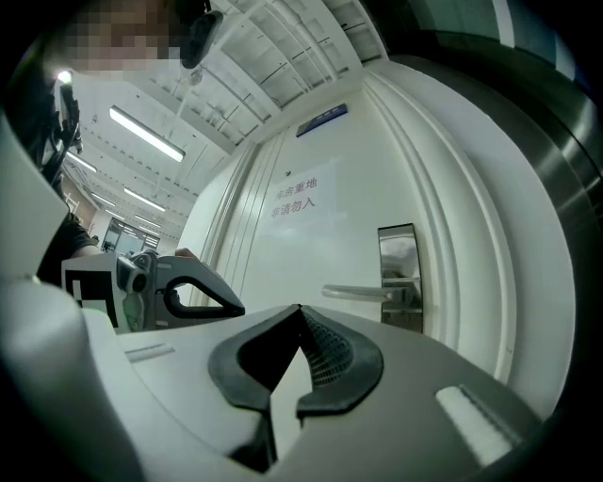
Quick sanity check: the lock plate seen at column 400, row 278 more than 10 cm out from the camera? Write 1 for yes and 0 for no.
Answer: 1
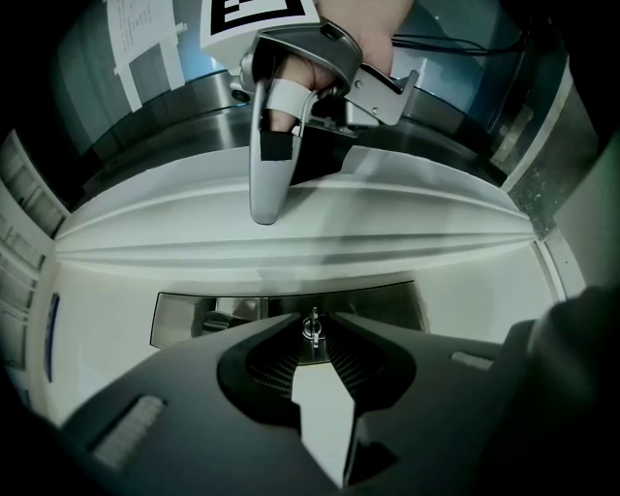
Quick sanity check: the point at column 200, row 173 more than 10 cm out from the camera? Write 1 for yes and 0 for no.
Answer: 1
